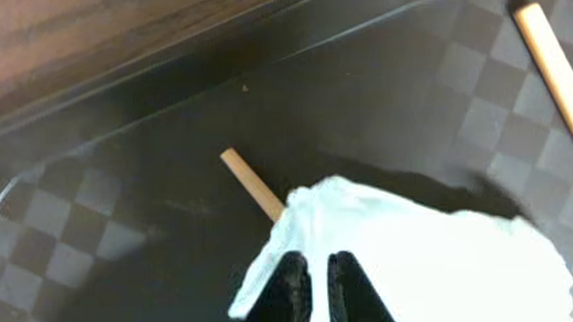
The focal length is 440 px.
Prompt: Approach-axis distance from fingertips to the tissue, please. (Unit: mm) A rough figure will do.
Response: 23 millimeters

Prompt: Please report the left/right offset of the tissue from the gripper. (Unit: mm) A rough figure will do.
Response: right by 35 millimeters

